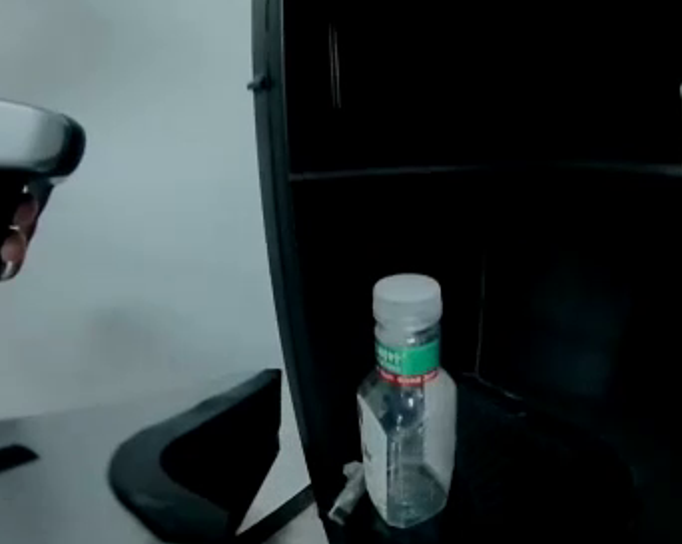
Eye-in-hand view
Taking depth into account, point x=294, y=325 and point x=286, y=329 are 9 mm apart.
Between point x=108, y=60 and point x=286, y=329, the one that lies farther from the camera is point x=108, y=60.
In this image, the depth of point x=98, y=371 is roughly 407 mm.
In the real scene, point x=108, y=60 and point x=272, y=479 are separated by 887 mm, point to point.
